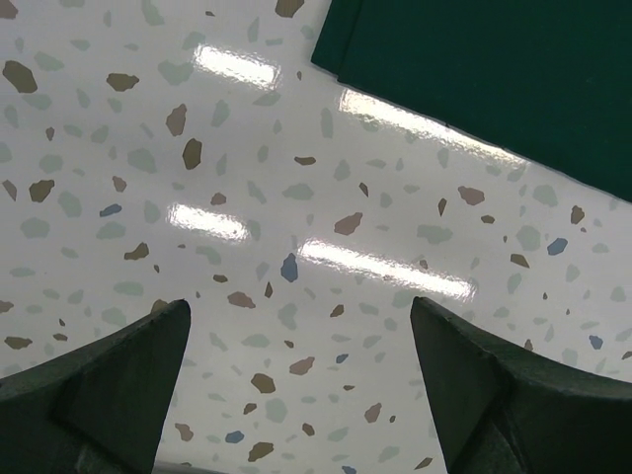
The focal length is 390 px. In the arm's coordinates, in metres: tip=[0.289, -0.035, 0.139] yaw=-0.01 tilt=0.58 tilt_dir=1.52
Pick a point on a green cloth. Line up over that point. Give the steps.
Green cloth: at (531, 76)
Spot straight below the gripper: (302, 227)
Error right in the picture ≈ 0.149 m
Error up in the picture ≈ 0.102 m
Picture right, in the arm's axes = (cos(yaw), sin(yaw)) = (cos(-0.01), sin(-0.01)) = (1.000, -0.010)
Picture up, in the arm's axes = (-sin(yaw), cos(yaw)) = (0.010, 1.000)
Move = error right · picture right + error up · picture up = 0.149 · (1.000, -0.010) + 0.102 · (0.010, 1.000) = (0.150, 0.101) m
Target = tip + move = (0.289, -0.035) + (0.150, 0.101) = (0.439, 0.066) m
Distance to move = √(0.150² + 0.101²) = 0.181 m
Lined up before moving (within 0.02 m)? 0.181 ≥ 0.02, so no
